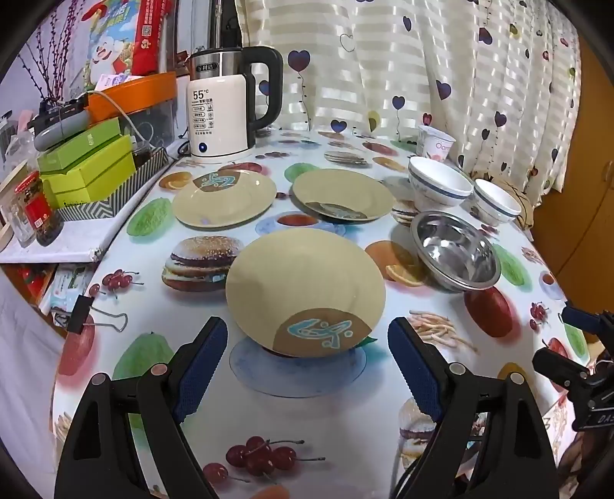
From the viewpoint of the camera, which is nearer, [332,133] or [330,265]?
[330,265]

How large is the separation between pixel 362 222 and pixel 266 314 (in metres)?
0.186

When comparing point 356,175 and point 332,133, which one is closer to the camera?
point 356,175

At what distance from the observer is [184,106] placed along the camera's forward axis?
0.516 metres

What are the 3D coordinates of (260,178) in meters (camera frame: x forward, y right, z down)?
(0.344, -0.068, -0.121)

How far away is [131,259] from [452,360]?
373mm

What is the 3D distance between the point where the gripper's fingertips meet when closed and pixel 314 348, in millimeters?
57

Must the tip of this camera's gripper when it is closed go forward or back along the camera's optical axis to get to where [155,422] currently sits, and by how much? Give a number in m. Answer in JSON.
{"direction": "back", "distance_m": 0.088}

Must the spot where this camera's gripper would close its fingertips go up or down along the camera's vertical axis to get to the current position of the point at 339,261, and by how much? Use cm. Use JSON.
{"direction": "up", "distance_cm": 3.1}

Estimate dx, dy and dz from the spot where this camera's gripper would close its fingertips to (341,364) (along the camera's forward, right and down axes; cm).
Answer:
(4.7, 3.0, 5.3)

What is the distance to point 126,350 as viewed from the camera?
161 mm

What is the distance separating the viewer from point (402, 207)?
351mm

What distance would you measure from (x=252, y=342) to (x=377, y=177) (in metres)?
0.376

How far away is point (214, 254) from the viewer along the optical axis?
0.829ft

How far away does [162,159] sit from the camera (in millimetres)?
427

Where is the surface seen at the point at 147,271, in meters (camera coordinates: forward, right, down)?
(0.227, -0.181, 0.016)

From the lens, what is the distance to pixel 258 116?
0.558 meters

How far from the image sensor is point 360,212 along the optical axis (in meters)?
0.307

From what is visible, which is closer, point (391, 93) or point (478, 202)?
point (478, 202)

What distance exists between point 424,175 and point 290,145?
34.1 cm

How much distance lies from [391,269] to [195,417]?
0.242 meters

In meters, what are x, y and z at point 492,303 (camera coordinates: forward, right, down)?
(0.224, 0.235, 0.058)

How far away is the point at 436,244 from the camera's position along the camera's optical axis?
27.1 cm

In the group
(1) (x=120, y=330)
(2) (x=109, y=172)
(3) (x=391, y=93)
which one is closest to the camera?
(1) (x=120, y=330)

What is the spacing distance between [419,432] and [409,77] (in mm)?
788

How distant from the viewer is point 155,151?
42.5 centimetres

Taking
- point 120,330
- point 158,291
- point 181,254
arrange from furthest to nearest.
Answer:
point 181,254, point 158,291, point 120,330
